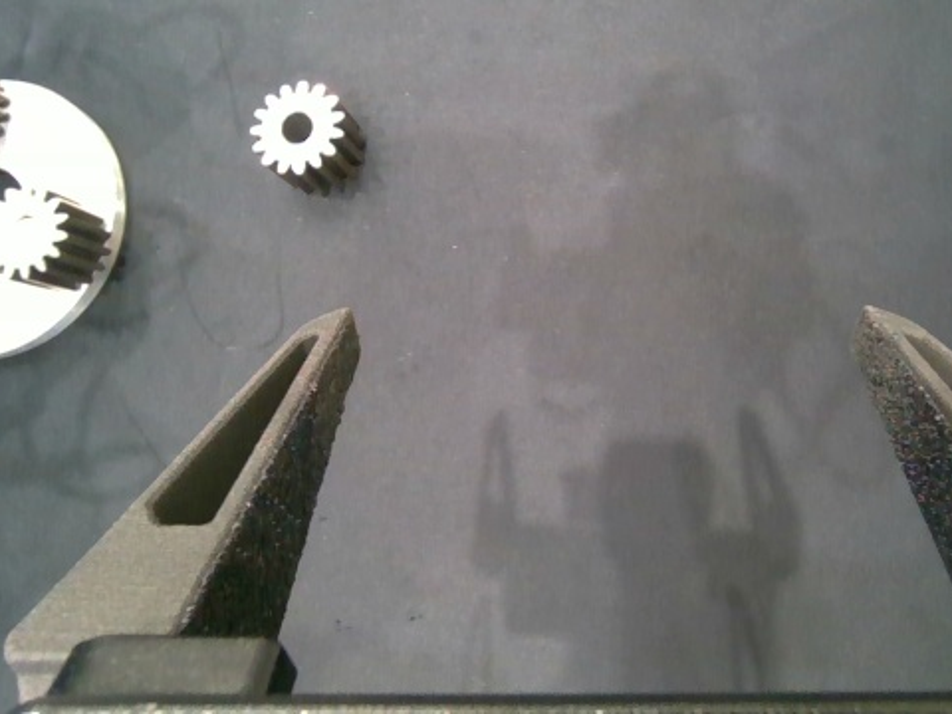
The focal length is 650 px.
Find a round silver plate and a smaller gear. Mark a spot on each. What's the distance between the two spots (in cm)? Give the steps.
Round silver plate: at (2, 316), depth ≈ 30.0 cm
Smaller gear: at (42, 237), depth ≈ 27.8 cm
Gap across the image ≈ 4.9 cm
Depth gap = 30.0 − 27.8 = 2.2 cm
Straight-line distance = √(gap across the image² + depth gap²) = √(4.9² + 2.2²) = 5.4 cm
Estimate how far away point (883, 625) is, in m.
0.252
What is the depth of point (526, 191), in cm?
28.9
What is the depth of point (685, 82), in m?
0.287
